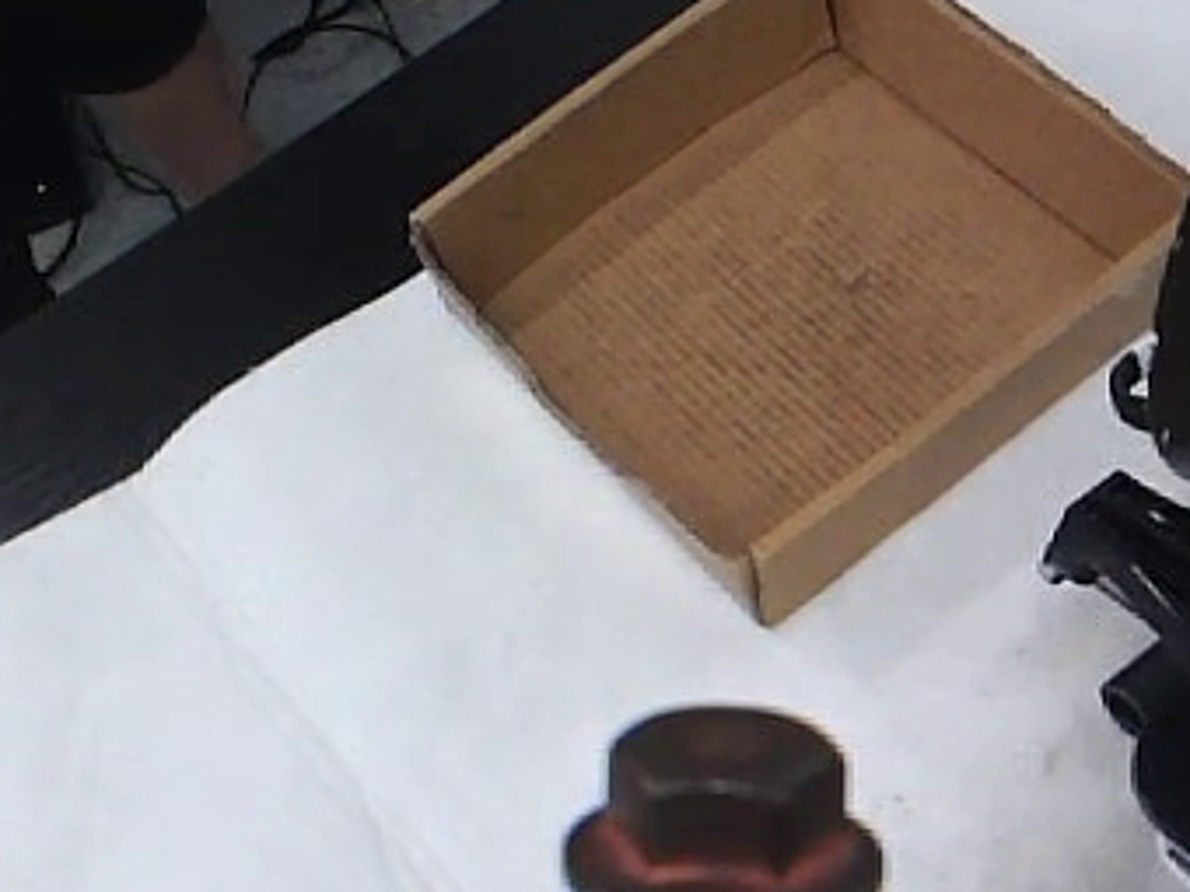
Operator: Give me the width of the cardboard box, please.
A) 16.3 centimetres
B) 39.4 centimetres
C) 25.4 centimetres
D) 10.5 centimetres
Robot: A
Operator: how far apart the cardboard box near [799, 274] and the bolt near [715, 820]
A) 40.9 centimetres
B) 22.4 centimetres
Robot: A
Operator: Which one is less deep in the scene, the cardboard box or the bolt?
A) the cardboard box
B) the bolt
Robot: B
